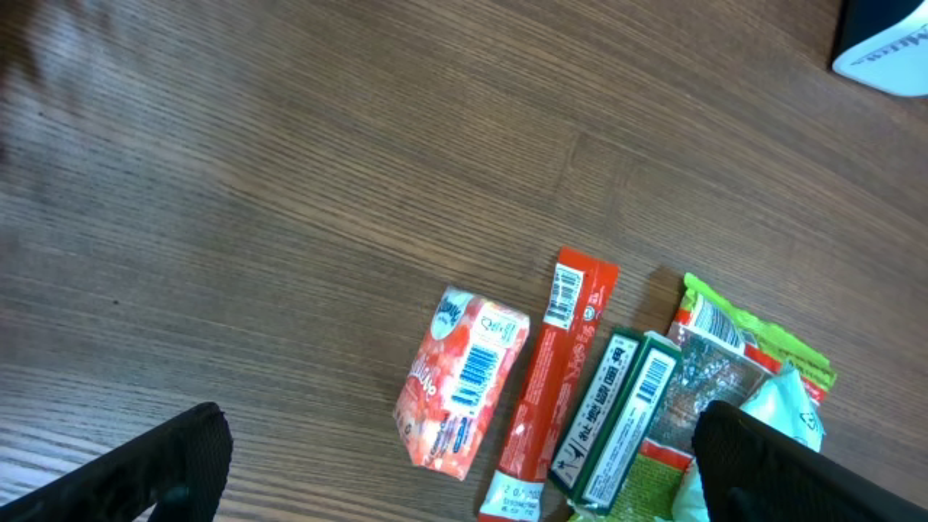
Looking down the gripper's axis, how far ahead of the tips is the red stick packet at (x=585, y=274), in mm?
154 mm

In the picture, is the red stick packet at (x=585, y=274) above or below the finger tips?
above

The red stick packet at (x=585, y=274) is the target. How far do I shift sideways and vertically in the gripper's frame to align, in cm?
6.5 cm right, 4.6 cm down

